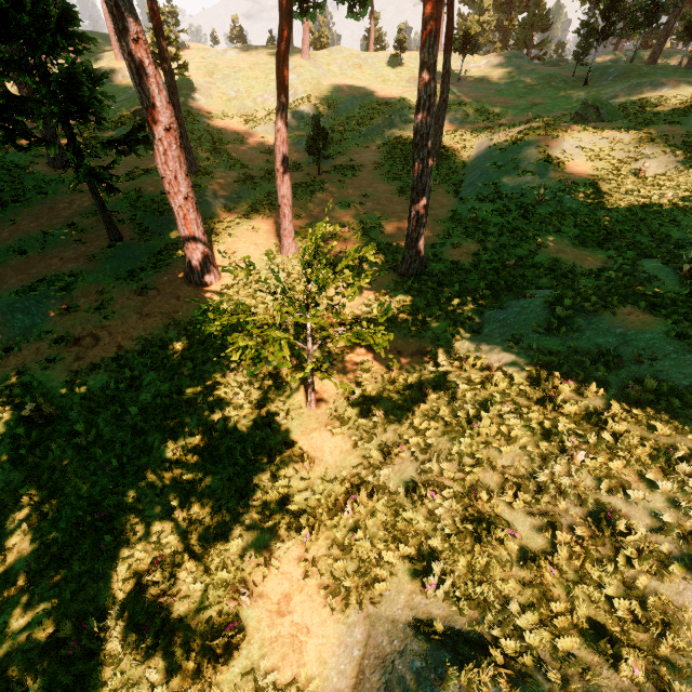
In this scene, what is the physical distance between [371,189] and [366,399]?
17.2 m

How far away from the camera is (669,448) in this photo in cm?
630

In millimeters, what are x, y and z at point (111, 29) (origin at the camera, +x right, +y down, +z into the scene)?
(-25604, -34592, 37844)

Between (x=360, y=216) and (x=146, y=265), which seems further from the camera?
(x=360, y=216)

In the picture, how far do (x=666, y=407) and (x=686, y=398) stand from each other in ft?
1.41

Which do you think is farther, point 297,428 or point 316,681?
point 297,428

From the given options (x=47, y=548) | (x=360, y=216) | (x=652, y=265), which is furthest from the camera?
(x=360, y=216)

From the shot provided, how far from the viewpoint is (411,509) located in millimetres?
7367

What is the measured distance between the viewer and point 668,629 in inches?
195

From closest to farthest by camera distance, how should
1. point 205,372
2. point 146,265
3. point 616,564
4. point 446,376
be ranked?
point 616,564 < point 446,376 < point 205,372 < point 146,265

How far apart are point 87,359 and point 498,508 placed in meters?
12.7

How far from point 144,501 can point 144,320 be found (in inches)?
281

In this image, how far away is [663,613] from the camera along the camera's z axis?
16.5 ft

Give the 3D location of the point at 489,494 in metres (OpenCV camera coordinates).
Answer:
(2.92, 3.03, 7.05)

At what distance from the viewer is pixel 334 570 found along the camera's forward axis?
694 centimetres

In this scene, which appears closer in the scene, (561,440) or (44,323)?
(561,440)

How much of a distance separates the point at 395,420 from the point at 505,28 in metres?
73.3

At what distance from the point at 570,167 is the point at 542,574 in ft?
68.1

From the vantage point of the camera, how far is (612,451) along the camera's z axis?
6578 mm

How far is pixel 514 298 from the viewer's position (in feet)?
40.9

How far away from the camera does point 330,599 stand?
6.64 metres

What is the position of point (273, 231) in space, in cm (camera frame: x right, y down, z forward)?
(-381, -595, 1806)

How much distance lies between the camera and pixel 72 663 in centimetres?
603
